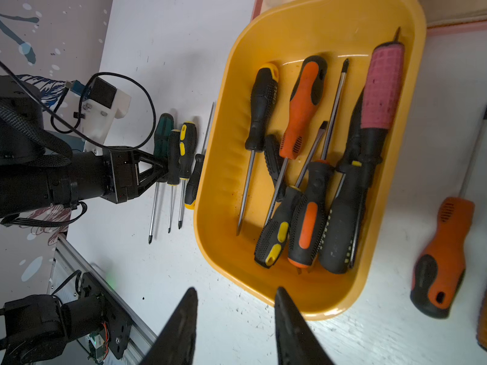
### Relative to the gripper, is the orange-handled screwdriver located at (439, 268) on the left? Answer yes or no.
No

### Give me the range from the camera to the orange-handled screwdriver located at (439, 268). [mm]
Roughly 146mm

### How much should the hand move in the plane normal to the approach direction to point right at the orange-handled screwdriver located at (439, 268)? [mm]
147mm right, 29mm down

